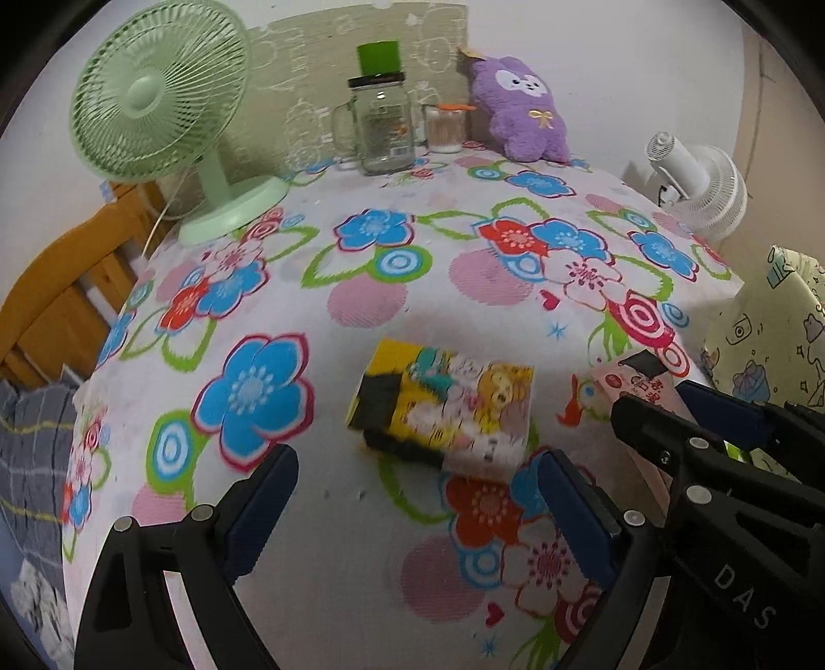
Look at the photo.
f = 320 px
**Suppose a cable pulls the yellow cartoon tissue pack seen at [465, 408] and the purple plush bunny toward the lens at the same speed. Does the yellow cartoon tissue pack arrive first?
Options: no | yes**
yes

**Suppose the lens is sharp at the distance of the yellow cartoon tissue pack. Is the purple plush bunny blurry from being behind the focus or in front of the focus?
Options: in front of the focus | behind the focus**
behind the focus

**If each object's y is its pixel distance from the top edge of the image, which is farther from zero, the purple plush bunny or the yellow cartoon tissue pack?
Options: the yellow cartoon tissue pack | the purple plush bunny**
the yellow cartoon tissue pack

